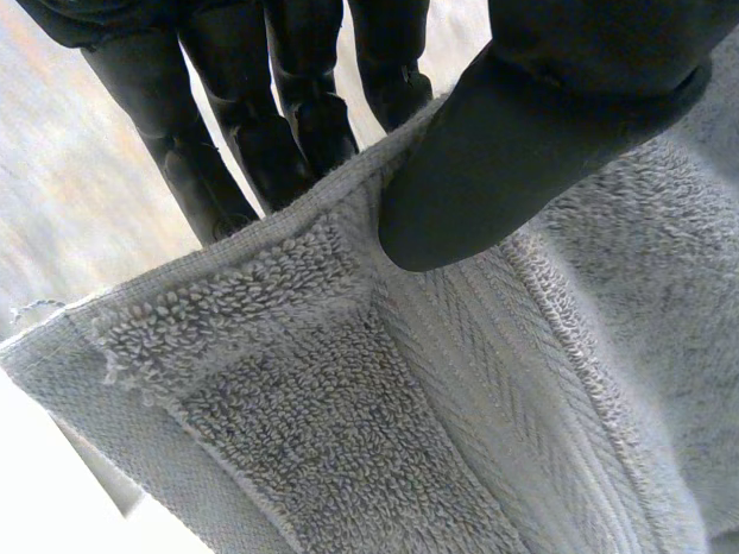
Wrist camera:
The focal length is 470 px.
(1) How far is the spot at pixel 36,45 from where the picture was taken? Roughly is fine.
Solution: 0.57 m
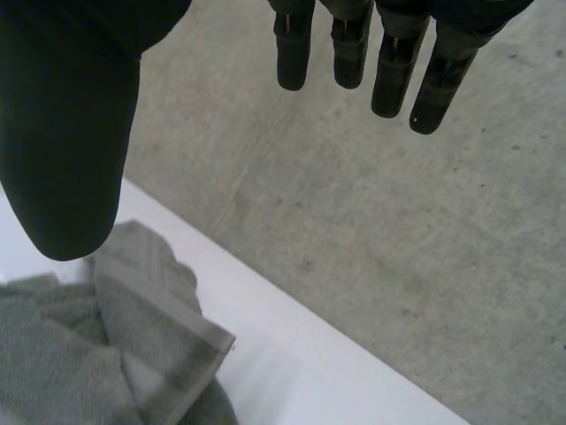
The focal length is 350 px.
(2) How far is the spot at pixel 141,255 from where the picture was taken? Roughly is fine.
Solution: 0.47 m
